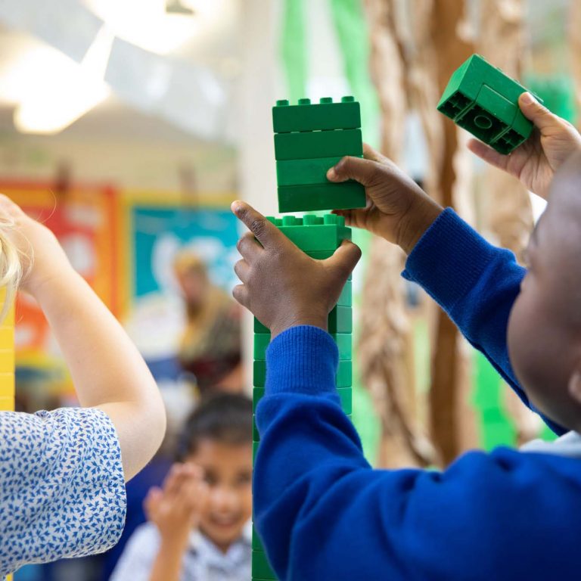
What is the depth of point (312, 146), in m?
0.638
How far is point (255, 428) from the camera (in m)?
0.625
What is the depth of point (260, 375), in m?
0.628
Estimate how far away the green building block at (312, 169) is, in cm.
64.5
